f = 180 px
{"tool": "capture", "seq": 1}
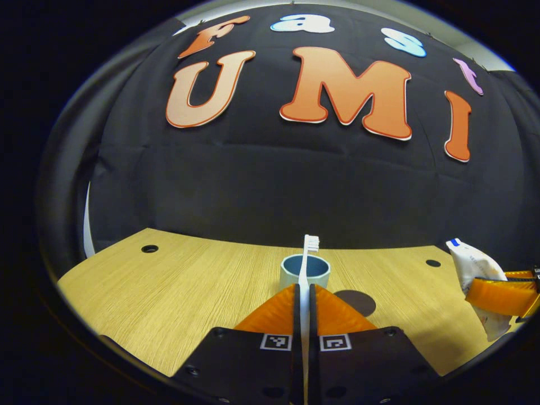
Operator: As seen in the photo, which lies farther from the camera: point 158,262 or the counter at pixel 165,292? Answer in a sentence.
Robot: Comparing the counter at pixel 165,292 and point 158,262, the more distant object is point 158,262.
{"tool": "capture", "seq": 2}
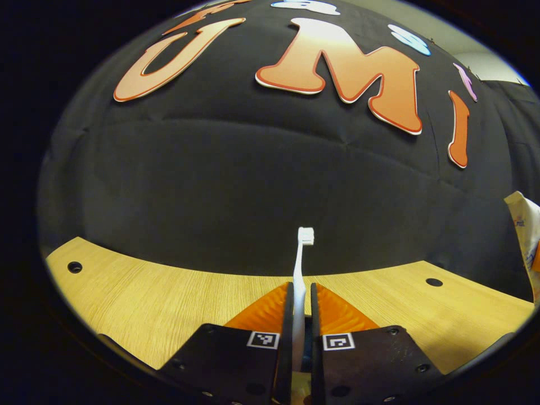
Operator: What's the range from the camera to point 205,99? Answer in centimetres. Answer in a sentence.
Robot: In this image, the depth of point 205,99 is roughly 24 centimeters.
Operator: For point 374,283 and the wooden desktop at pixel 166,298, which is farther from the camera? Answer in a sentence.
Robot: Between the wooden desktop at pixel 166,298 and point 374,283, the one that lies farther from the camera is point 374,283.
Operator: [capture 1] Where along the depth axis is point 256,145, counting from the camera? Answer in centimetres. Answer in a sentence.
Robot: Point 256,145 appears at a camera distance of 45 centimeters.
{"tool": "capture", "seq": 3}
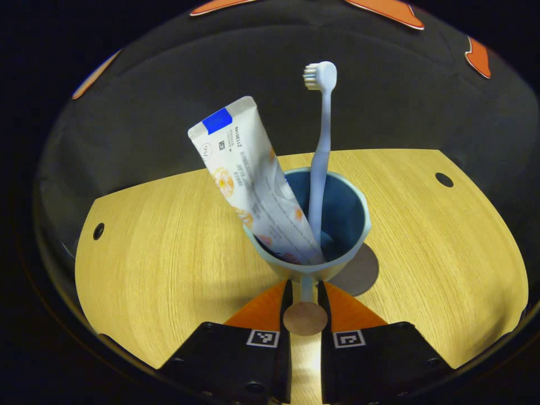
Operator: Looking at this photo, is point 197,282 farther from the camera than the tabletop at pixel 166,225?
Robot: No.
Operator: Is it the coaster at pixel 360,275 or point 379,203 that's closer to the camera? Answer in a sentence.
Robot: Measured from the camera, the closer of the coaster at pixel 360,275 and point 379,203 is the coaster at pixel 360,275.
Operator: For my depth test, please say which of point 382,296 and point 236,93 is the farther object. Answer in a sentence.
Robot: Out of point 382,296 and point 236,93, the one further from the camera is point 236,93.
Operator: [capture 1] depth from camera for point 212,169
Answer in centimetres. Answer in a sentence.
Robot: Point 212,169 is at a depth of 48 centimeters.
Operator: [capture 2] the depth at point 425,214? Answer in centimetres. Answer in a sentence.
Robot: The range from the camera to point 425,214 is 36 centimeters.
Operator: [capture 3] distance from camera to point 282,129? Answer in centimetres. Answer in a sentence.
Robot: Along the camera's viewing axis, point 282,129 is 30 centimeters out.
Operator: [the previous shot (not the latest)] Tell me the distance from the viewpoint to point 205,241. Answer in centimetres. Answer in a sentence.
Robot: Point 205,241 lies at roughly 31 centimeters from the camera.
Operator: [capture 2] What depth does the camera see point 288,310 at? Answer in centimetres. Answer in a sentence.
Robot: The depth of point 288,310 is 9 centimeters.
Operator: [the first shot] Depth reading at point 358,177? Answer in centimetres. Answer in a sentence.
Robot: Point 358,177 appears at a camera distance of 44 centimeters.
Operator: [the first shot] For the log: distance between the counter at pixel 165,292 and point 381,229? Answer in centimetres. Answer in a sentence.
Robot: distance from the counter at pixel 165,292 to point 381,229 is roughly 61 centimeters
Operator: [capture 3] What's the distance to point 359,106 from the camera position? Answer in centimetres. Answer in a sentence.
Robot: Point 359,106 is at a depth of 25 centimeters.
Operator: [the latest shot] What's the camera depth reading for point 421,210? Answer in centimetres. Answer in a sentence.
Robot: The distance between the camera and point 421,210 comes out to 25 centimeters.
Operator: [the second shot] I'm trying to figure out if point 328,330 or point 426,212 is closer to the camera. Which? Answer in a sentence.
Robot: Of point 328,330 and point 426,212, nearest the camera position is point 328,330.
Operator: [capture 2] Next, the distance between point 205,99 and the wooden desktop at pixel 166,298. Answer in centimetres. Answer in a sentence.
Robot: Measured in 3D, the distance from point 205,99 to the wooden desktop at pixel 166,298 is 37 centimeters.
